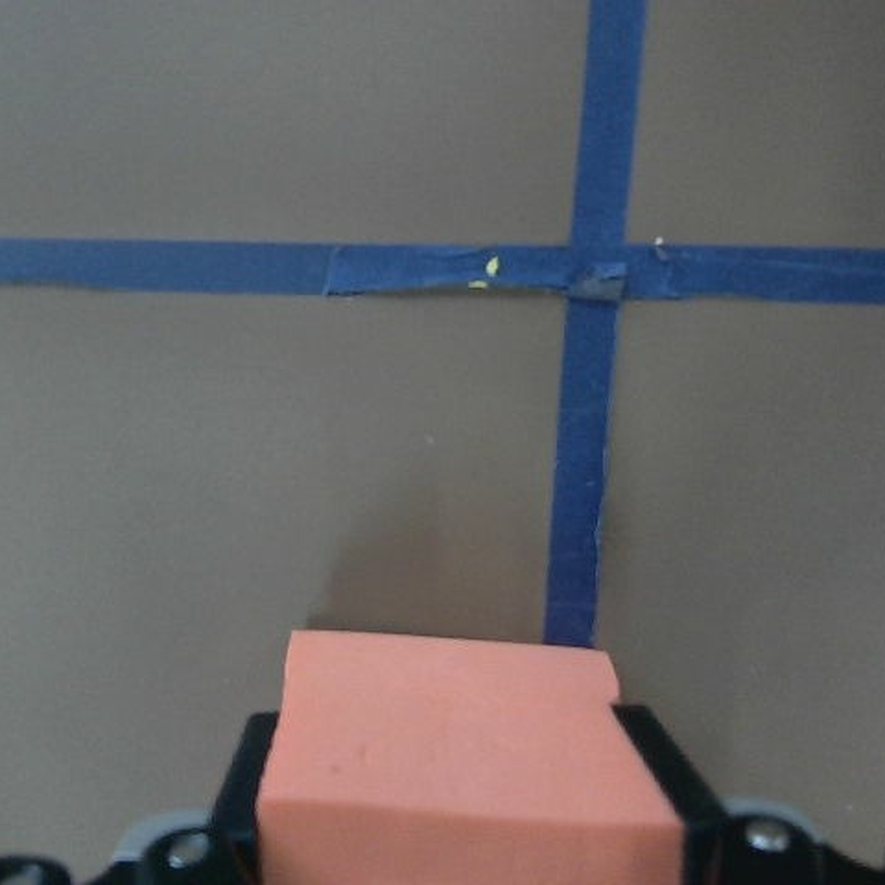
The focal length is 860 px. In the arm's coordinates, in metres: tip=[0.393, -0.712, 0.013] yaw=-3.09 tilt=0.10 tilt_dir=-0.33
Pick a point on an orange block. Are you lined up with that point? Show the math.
Orange block: pixel (436, 760)
Where the gripper would land: (447, 753)
Error right in the picture ≈ 0.000 m
Error up in the picture ≈ 0.012 m
Picture right, in the arm's axes = (cos(yaw), sin(yaw)) = (cos(-3.09), sin(-3.09)) = (-0.999, -0.052)
Picture up, in the arm's axes = (-sin(yaw), cos(yaw)) = (0.052, -0.999)
Move = error right × picture right + error up × picture up = 0.000 × (-0.999, -0.052) + 0.012 × (0.052, -0.999) = (0.001, -0.012) m
Goal = tip + move = (0.393, -0.712) + (0.001, -0.012) = (0.394, -0.724) m
Length of the move = √(0.001² + (-0.012)²) = 0.012 m
Lined up (within 0.02 m)? 0.012 < 0.02, so yes
